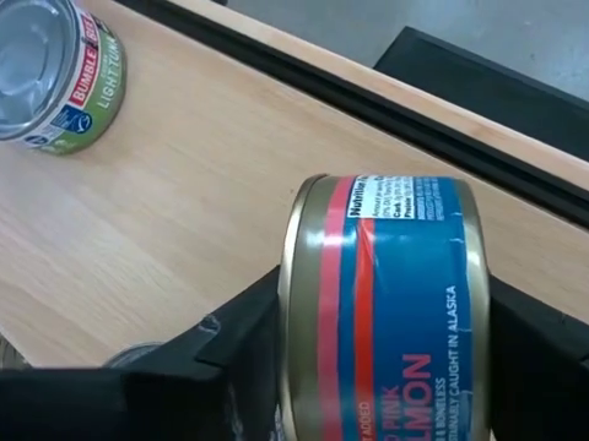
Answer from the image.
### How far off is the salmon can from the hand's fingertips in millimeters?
25 millimeters

